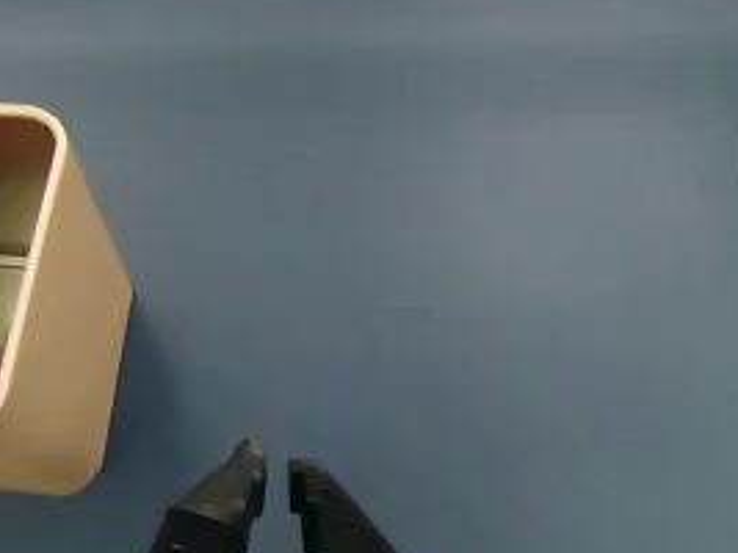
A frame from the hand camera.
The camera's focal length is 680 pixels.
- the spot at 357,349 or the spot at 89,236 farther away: spot at 357,349
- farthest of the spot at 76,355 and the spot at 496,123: spot at 496,123
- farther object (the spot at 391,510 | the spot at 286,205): spot at 286,205
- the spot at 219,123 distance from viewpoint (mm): 284
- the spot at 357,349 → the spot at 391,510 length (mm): 57
